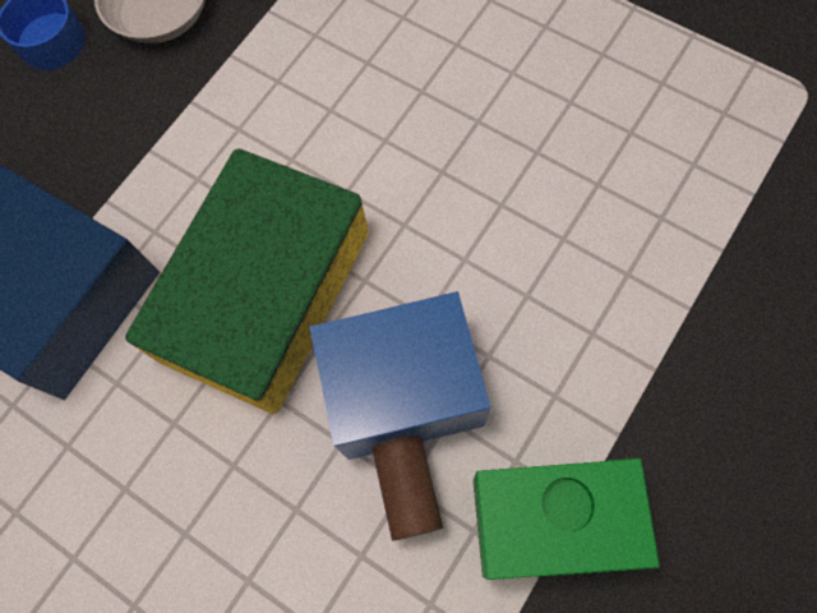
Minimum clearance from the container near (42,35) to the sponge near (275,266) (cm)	14.0
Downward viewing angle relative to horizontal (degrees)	71
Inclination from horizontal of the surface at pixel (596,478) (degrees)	0
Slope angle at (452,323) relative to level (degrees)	0
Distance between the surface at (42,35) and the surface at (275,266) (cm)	22.8
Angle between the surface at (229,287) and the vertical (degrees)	90
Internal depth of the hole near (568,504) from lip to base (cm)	0.7
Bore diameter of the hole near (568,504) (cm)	2.1
